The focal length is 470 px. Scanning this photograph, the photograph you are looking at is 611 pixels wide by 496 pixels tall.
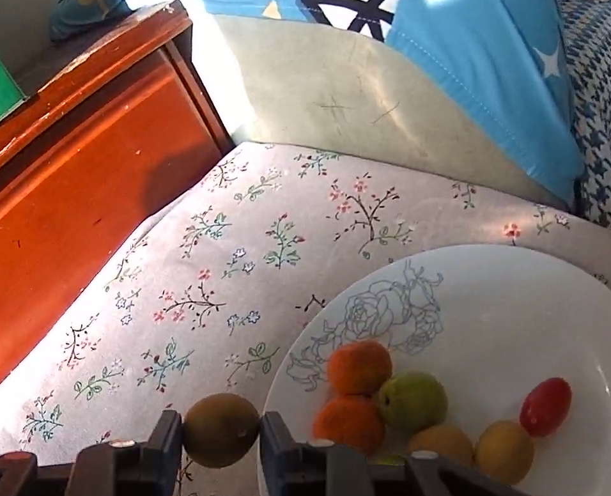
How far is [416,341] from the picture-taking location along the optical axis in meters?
0.25

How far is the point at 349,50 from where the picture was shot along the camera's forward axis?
30.7cm

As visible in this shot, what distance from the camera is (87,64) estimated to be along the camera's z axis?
1.088 ft

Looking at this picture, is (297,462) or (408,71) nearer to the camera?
(297,462)

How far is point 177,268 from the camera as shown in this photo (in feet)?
1.20

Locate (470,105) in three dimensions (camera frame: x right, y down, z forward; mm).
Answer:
(101, -86, 266)

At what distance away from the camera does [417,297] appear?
0.26 metres

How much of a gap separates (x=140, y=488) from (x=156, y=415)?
0.21 metres

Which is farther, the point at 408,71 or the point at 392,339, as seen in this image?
the point at 408,71

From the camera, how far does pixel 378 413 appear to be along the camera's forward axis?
8.04 inches

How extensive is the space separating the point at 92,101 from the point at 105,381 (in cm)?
23.1

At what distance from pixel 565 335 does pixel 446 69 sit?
0.16 metres

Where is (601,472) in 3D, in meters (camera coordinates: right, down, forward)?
(0.136, 0.090, 0.163)

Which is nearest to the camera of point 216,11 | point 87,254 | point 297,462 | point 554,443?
point 297,462

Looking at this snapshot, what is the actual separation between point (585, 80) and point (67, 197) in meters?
0.46

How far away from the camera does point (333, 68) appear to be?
1.082 ft

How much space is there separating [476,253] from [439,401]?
0.323 ft

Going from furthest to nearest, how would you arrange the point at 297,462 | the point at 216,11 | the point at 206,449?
the point at 216,11
the point at 206,449
the point at 297,462

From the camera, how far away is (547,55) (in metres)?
0.23

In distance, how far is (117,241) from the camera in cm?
41.3

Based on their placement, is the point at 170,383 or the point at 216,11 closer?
the point at 170,383

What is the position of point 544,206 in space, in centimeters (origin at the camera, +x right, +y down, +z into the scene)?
(15.5, -3.0, 28.0)

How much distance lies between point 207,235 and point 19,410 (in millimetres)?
212
